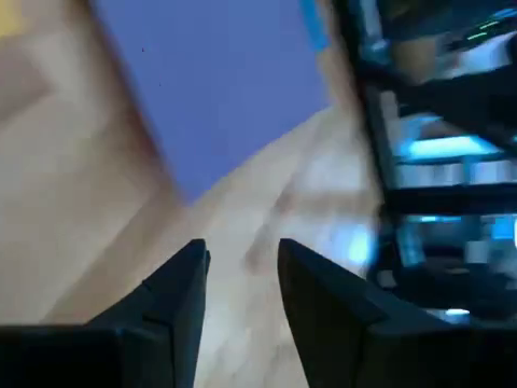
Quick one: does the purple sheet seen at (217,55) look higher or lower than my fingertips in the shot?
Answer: higher
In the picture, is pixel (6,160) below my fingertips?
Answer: no
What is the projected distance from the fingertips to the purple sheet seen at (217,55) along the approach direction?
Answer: 13.6 cm
